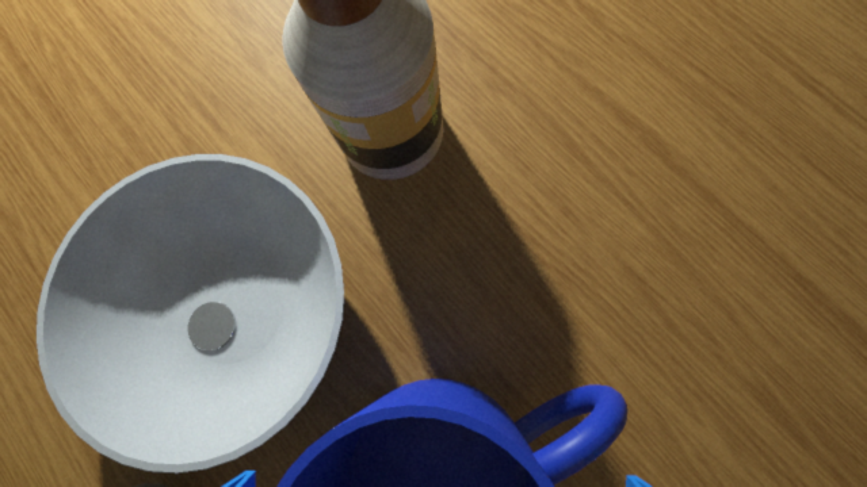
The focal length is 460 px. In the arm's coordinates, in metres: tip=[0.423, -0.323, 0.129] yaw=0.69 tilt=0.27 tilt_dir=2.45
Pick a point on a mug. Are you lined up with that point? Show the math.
Mug: at (458, 447)
Spot straight below the gripper: (448, 431)
Error right in the image ≈ 0.003 m
Error up in the image ≈ -0.007 m
Image right, in the arm's axes = (cos(yaw), sin(yaw)) = (cos(0.69), sin(0.69)) = (0.771, 0.637)
Image up, in the arm's axes = (-sin(yaw), cos(yaw)) = (-0.637, 0.771)
Move = error right × image right + error up × image up = 0.003 × (0.771, 0.637) + (-0.007) × (-0.637, 0.771) = (0.007, -0.003) m
Target = tip + move = (0.423, -0.323) + (0.007, -0.003) = (0.430, -0.326) m
Length of the move = √(0.007² + (-0.003)²) = 0.008 m
Lined up (within 0.02 m)? 0.008 < 0.02, so yes
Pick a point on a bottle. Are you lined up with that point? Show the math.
Bottle: at (370, 79)
Spot straight below the gripper: (448, 431)
Error right in the image ≈ -0.025 m
Error up in the image ≈ 0.130 m
Image right, in the arm's axes = (cos(yaw), sin(yaw)) = (cos(0.69), sin(0.69)) = (0.771, 0.637)
Image up, in the arm's axes = (-sin(yaw), cos(yaw)) = (-0.637, 0.771)
Move = error right × image right + error up × image up = -0.025 × (0.771, 0.637) + 0.130 × (-0.637, 0.771) = (-0.102, 0.084) m
Target = tip + move = (0.423, -0.323) + (-0.102, 0.084) = (0.321, -0.239) m
Length of the move = √((-0.102)² + 0.084²) = 0.132 m
Lined up (within 0.02 m)? 0.132 ≥ 0.02, so no
